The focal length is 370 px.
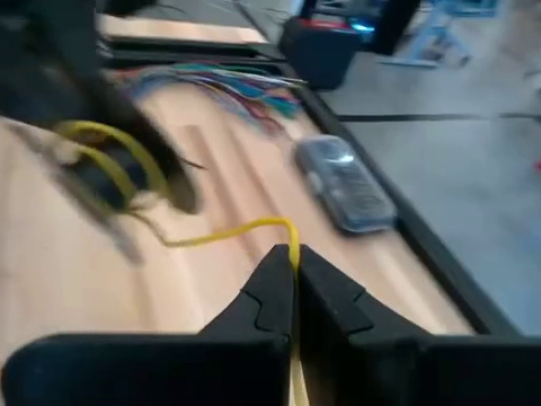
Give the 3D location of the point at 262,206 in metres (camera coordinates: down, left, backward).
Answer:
(0.004, 0.010, -0.426)

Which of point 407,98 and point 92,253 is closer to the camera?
point 92,253

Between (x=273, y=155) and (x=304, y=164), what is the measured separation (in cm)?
4.9

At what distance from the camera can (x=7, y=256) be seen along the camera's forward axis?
0.30 m

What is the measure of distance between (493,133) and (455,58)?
132.9cm

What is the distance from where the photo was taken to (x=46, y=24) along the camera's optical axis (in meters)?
0.15

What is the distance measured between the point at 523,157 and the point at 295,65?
169.9cm

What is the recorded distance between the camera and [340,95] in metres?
2.46

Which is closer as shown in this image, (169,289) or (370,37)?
(169,289)

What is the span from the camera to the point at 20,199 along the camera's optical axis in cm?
34.2

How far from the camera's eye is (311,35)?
6.675 feet

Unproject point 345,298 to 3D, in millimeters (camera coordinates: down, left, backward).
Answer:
(18, -15, -71)

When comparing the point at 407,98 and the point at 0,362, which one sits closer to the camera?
the point at 0,362

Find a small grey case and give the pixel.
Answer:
(345, 184)

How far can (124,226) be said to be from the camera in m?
0.35

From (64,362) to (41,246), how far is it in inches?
13.31

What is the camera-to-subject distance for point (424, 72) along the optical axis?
3141 millimetres

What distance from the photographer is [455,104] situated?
2.87m
